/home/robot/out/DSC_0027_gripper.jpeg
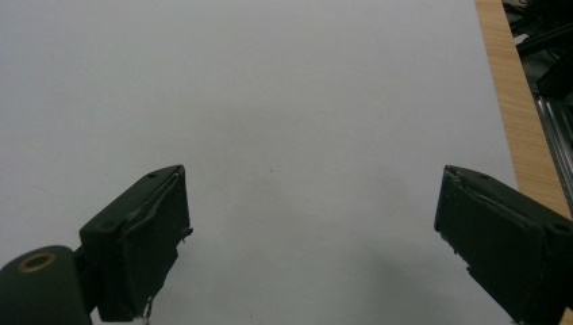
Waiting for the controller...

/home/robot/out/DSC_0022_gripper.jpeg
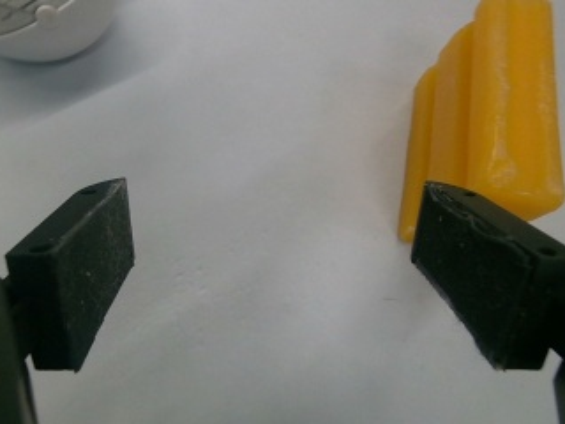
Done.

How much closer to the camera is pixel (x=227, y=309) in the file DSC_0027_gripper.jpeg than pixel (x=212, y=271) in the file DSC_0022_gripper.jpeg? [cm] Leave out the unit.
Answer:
7.1
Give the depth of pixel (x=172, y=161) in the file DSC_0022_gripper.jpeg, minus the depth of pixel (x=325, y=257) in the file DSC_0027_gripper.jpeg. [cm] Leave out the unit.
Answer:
7.6
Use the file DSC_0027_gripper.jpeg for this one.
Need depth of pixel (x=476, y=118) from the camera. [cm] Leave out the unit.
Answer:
16.4
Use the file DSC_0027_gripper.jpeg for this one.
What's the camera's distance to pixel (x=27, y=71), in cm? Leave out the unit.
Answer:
16.4
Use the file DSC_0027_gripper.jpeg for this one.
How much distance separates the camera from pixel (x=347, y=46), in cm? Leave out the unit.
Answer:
19.1
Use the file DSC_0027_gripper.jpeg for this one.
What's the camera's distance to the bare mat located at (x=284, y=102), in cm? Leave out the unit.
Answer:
16.1
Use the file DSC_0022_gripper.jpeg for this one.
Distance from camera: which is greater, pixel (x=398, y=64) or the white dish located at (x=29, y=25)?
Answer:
pixel (x=398, y=64)
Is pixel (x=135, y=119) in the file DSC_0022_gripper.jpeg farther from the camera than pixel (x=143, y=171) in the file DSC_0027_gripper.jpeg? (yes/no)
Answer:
Yes.
